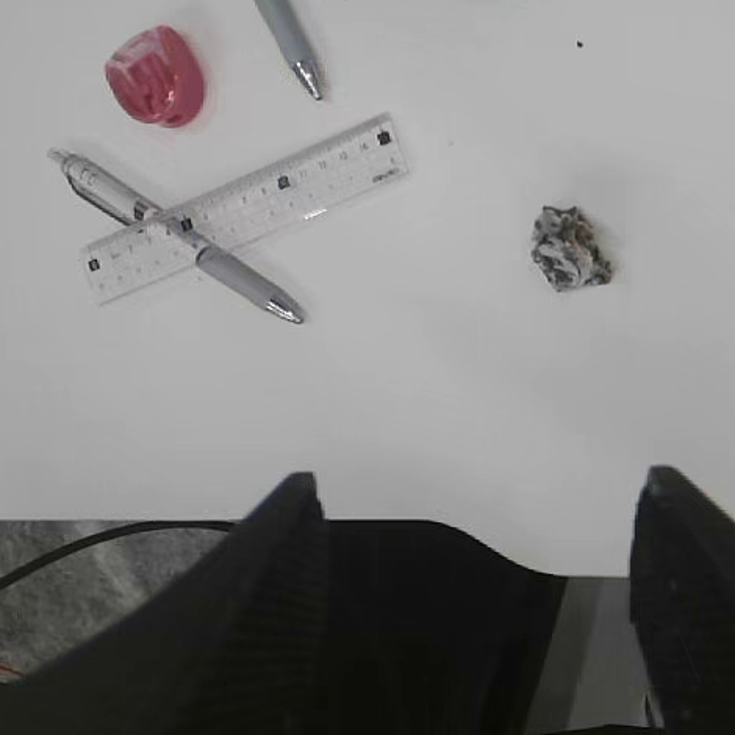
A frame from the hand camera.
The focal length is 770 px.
What's the end-to-end length of the ruler? -> ~6.4 inches
teleop here, will the ruler fit between the pads at 2 inches open? (Y/N) -> Y
From this vantage point, how far off is the ruler? -> ~13.3 inches
The ruler seen at (355, 163) and the grey-grip pen seen at (282, 30): distance? -> ~2.5 inches
